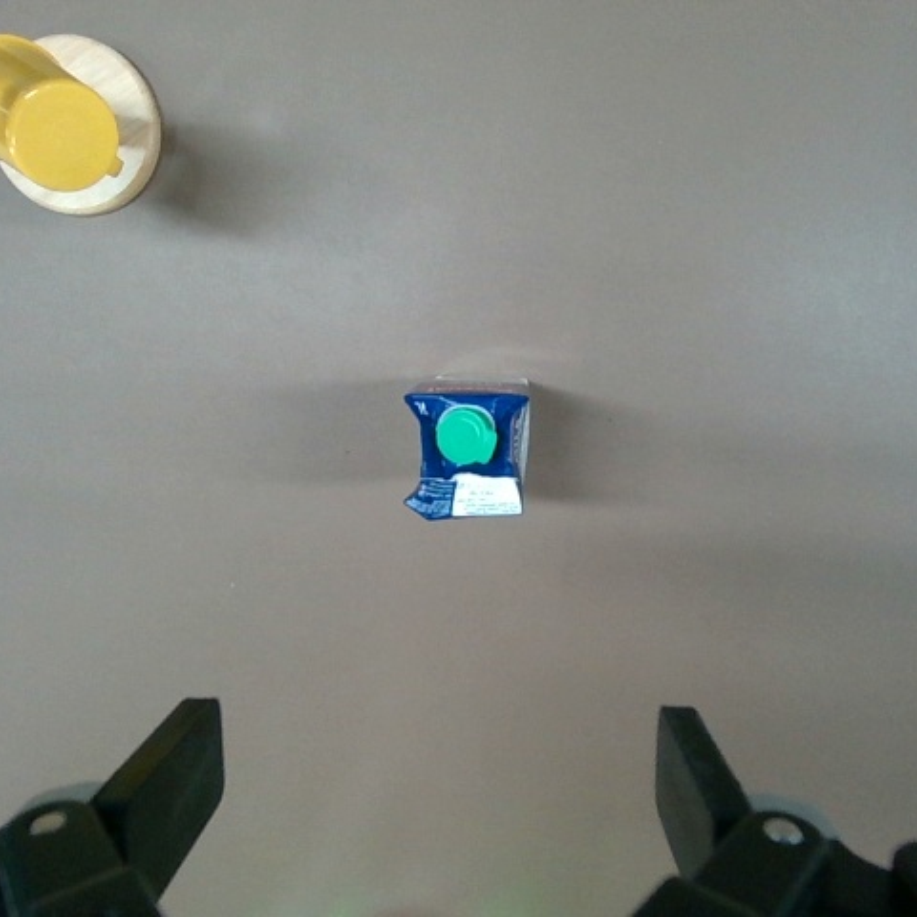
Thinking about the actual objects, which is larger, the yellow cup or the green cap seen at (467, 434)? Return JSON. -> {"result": "yellow cup"}
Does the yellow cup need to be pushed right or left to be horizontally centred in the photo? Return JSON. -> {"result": "right"}
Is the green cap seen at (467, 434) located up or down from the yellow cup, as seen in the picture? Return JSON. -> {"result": "down"}
